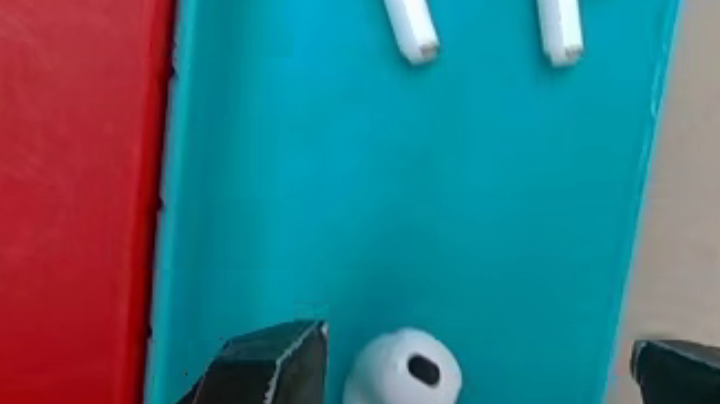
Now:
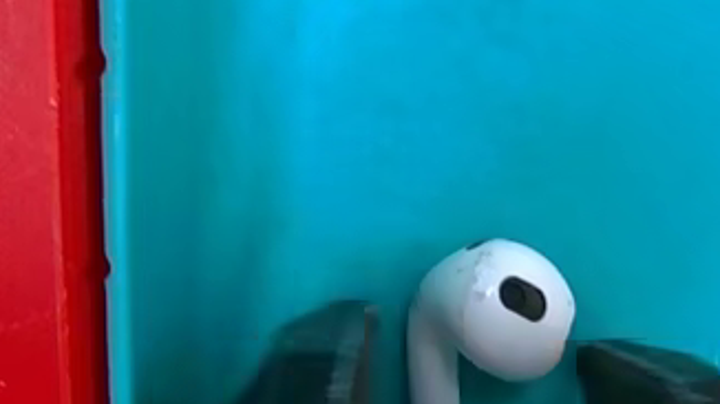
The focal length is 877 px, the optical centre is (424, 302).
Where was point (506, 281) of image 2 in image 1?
[413, 357]
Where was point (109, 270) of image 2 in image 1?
[151, 334]
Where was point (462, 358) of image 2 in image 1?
out of view
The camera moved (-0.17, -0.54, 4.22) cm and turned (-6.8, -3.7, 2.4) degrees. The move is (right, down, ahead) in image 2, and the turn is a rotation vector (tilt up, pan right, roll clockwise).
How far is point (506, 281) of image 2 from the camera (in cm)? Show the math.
In image 1: (413, 357)
Lens distortion: small
Corrected for the turn = (413, 357) rotated by (6.8, 3.7, -2.4) degrees = (470, 252)
Disparity in x = 470 - 506 = -36 px
Pixels from centre = 470 - 424 = 46 px
Depth = (focal length × move right - pixels from centre × move ahead) / disparity = (877 × (-0.17) - 46 × 4.22) / (-36) = (-149.09 - 194.12) / (-36) = -343.21 / (-36) = 9.5 cm
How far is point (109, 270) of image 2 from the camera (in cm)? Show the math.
In image 1: (151, 334)
Lens distortion: small
Corrected for the turn = (151, 334) rotated by (6.8, 3.7, -2.4) degrees = (211, 240)
Disparity in x = 211 - 109 = 102 px
Pixels from centre = 211 - 424 = -213 px
Depth = (focal length × move right - pixels from centre × move ahead) / disparity = (877 × (-0.17) - (-213) × 4.22) / 102 = (-149.09 - (-898.86)) / 102 = 749.77 / 102 = 7.4 cm
